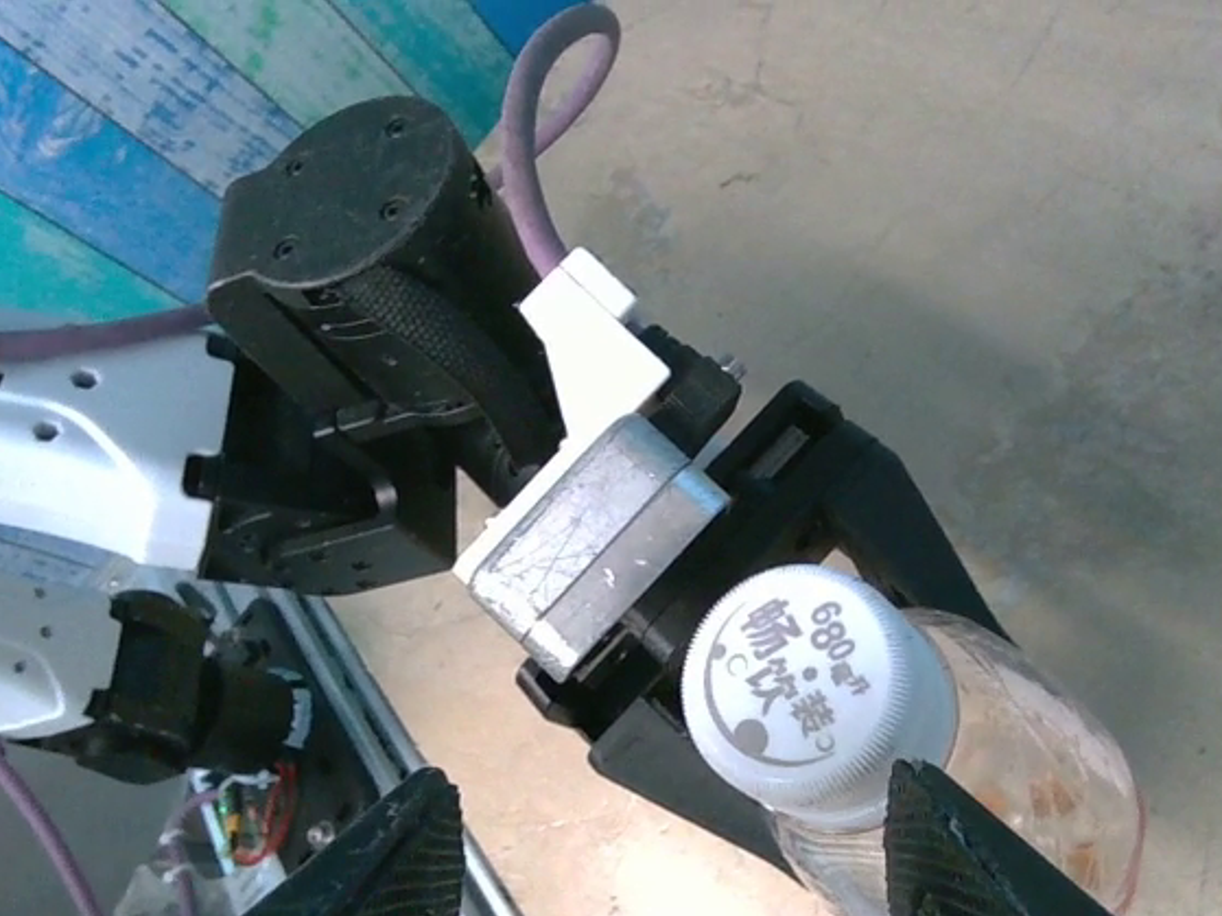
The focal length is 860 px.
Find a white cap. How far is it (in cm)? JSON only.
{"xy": [814, 687], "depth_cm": 10.4}
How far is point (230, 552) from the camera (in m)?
0.26
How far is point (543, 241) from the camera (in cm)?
16.6
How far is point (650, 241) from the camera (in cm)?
53.3
